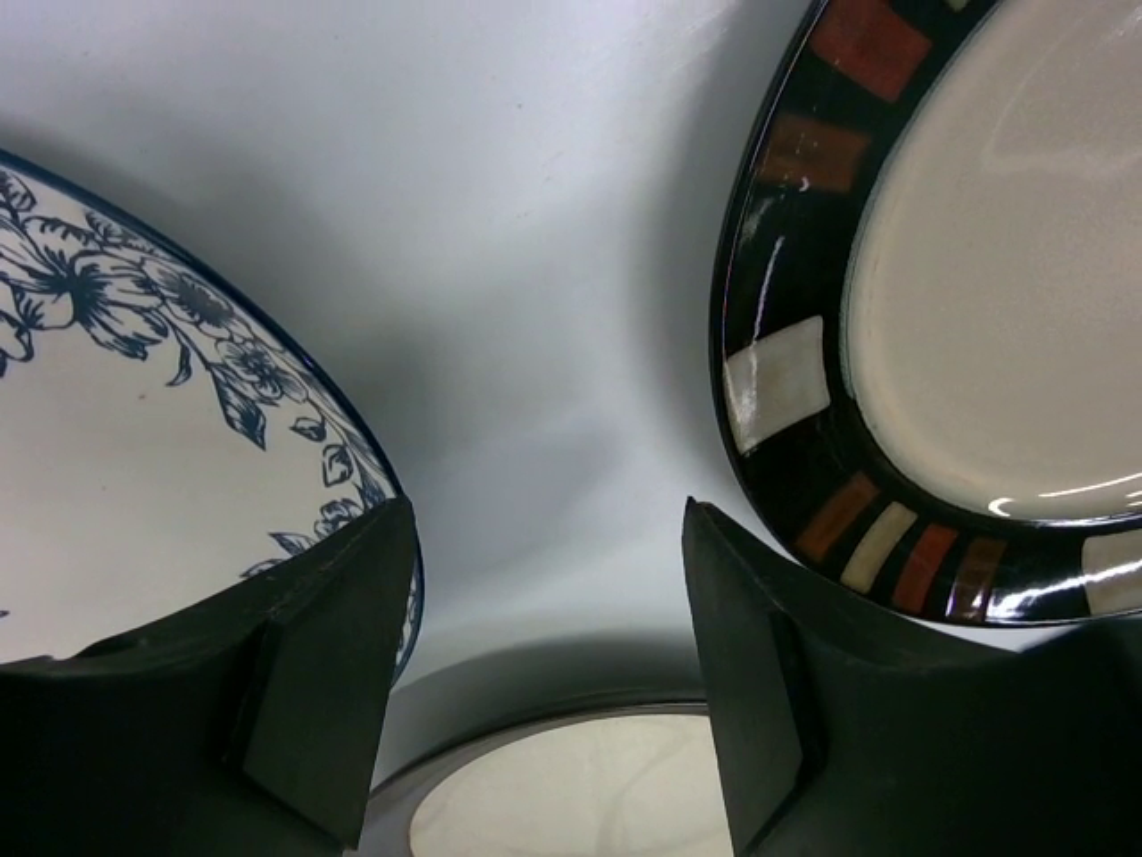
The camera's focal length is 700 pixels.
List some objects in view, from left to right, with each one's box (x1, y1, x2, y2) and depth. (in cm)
- blue floral white plate: [0, 154, 400, 662]; 16.8 cm
- black rimmed beige plate: [712, 0, 1142, 625]; 15.9 cm

